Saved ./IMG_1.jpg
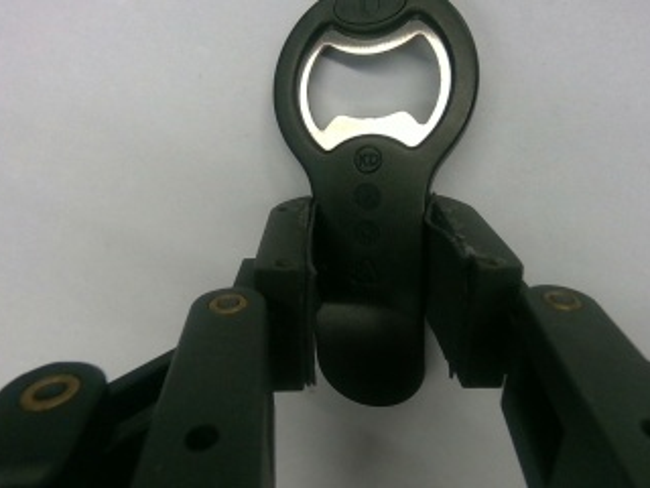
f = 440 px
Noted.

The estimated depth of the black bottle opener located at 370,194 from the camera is 87 mm.
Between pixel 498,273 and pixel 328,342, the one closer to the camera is pixel 498,273.
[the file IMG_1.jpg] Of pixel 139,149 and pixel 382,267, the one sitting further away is pixel 139,149.
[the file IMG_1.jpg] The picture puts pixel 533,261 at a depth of 103 mm.
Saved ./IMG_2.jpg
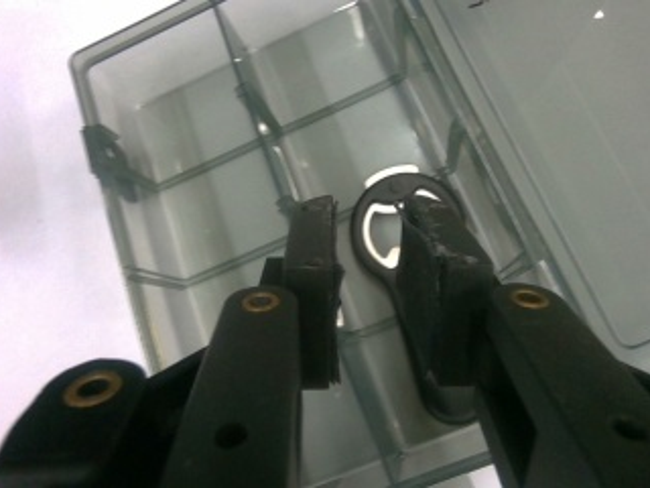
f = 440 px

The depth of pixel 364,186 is 192 mm.
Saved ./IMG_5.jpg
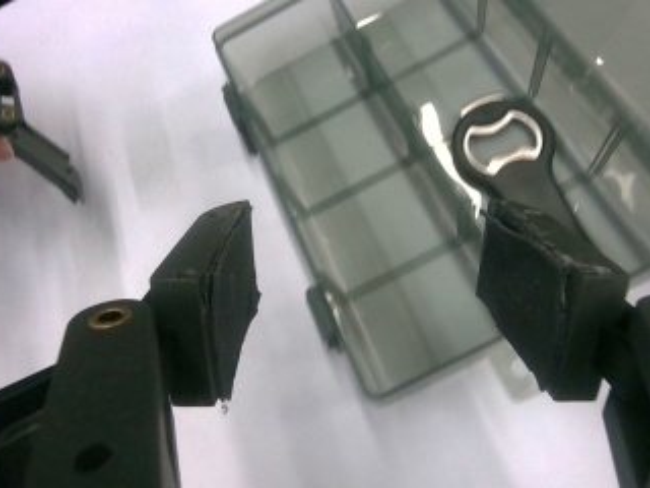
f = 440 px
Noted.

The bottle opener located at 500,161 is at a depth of 206 mm.
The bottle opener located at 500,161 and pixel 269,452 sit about 169 mm from each other.
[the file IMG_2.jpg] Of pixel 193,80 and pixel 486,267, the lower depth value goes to pixel 486,267.
